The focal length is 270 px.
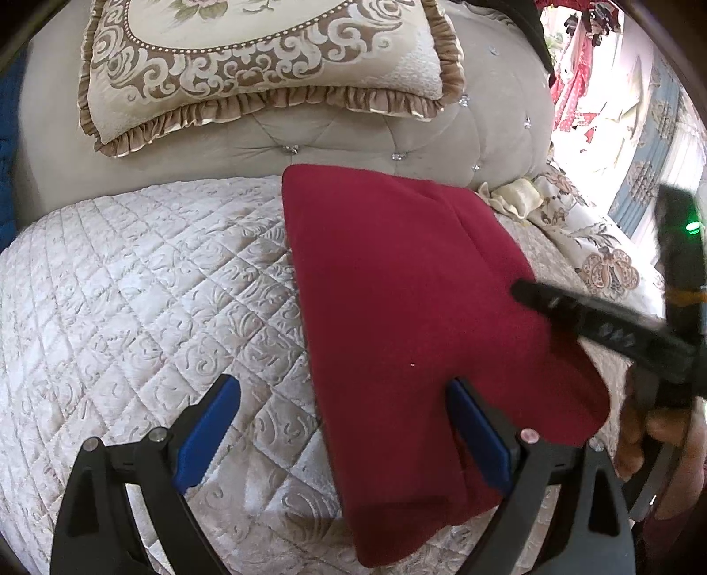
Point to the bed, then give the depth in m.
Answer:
(132, 274), 0.179 m

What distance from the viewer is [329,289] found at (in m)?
0.129

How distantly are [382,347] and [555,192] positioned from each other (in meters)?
0.603

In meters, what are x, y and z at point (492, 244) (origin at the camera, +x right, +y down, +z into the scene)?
(0.112, -0.042, 0.174)

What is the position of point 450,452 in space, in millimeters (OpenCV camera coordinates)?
(45, 62, 91)

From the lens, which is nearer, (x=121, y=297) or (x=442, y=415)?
(x=442, y=415)

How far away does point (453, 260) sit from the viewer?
0.153m

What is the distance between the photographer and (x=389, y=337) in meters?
0.115

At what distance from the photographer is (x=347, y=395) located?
10.1 centimetres

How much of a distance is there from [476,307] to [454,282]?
0.061ft

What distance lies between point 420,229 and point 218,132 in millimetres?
278

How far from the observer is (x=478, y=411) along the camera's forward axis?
82 millimetres

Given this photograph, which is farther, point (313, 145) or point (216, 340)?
point (313, 145)

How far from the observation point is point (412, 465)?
0.088 m

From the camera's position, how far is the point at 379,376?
10.5 cm

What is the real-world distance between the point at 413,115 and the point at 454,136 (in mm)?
136

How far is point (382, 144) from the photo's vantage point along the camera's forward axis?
1.054 feet

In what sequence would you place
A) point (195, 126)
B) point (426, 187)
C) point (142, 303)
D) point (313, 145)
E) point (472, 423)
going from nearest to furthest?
point (472, 423) < point (142, 303) < point (426, 187) < point (195, 126) < point (313, 145)
